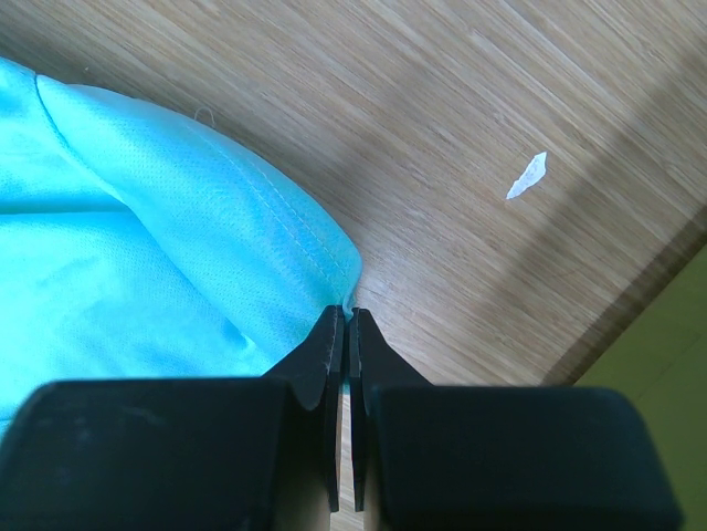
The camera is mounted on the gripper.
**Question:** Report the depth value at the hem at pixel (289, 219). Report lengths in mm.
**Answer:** Depth: 161 mm.

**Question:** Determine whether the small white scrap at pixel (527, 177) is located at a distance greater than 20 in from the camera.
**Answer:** No.

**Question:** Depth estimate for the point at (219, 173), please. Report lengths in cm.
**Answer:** The point at (219, 173) sits about 15.7 cm away.

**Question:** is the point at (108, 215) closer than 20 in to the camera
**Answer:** Yes.

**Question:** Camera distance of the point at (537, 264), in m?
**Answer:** Estimated at 0.235 m.

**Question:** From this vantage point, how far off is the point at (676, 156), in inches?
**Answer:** I'd estimate 8.9 in.

